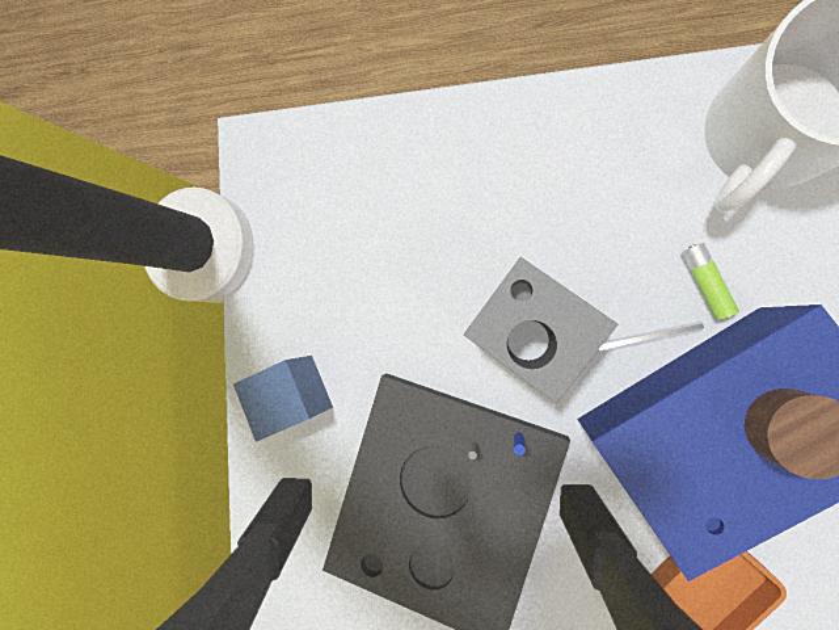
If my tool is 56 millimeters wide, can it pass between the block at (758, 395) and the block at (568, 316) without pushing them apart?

no

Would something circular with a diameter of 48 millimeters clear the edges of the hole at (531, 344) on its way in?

no

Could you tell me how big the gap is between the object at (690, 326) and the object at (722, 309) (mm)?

8 millimeters

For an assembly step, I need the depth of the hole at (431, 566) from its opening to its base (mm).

5 millimeters

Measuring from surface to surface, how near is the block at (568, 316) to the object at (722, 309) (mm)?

67 millimeters

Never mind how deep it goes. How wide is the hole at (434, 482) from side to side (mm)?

52 millimeters

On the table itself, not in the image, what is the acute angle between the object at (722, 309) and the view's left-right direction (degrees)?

65°

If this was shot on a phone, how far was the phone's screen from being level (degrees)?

11°

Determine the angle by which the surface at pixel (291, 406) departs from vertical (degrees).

90°

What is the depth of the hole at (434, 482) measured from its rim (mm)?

6 millimeters

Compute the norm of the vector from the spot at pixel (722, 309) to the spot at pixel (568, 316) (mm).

114 millimeters

